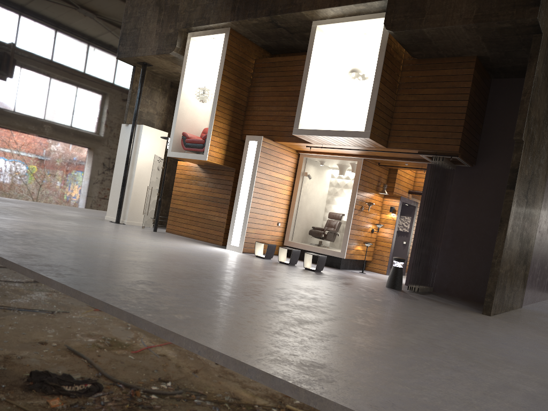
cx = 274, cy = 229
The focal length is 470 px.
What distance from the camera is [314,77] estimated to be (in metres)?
11.3

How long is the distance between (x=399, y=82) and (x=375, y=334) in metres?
7.24

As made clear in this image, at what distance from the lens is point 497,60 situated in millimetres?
9795

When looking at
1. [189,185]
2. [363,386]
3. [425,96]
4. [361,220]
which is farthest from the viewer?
[189,185]

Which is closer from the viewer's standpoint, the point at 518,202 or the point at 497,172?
the point at 518,202

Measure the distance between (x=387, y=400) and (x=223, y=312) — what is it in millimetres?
2200

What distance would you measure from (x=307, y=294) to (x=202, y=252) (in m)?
4.02

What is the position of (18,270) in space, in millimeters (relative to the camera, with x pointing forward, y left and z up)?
(5530, 2981, -482)

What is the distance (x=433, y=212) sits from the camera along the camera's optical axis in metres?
10.2

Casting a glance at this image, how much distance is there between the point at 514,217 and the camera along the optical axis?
8.89 metres

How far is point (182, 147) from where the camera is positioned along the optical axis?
13.3 meters

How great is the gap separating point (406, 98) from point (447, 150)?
1.55 m

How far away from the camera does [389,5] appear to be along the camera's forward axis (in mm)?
9421

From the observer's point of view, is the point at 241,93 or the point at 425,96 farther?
the point at 241,93

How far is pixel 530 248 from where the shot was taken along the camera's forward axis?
10.9 m

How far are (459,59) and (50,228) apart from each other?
928cm

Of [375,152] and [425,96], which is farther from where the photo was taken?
[375,152]

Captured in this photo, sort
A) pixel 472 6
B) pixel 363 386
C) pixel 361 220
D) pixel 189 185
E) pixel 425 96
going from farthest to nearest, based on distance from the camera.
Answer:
pixel 189 185 → pixel 361 220 → pixel 425 96 → pixel 472 6 → pixel 363 386

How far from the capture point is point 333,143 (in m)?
11.3

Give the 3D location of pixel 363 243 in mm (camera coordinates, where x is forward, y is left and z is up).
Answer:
(12894, -2424, -382)

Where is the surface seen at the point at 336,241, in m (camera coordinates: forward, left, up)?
(14.63, -1.92, -0.37)

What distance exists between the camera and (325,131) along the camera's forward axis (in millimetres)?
10636

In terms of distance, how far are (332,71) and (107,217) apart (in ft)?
28.5
